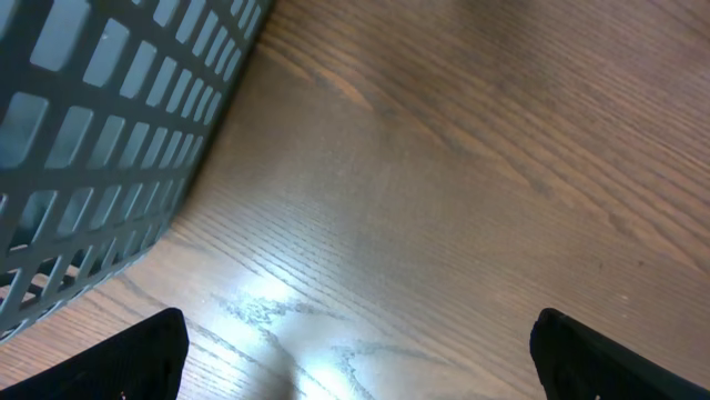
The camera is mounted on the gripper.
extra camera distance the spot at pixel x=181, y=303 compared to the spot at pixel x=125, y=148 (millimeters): 160
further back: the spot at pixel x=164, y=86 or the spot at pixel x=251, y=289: spot at pixel x=251, y=289
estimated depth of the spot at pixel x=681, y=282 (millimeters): 339
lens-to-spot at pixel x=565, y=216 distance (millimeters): 336
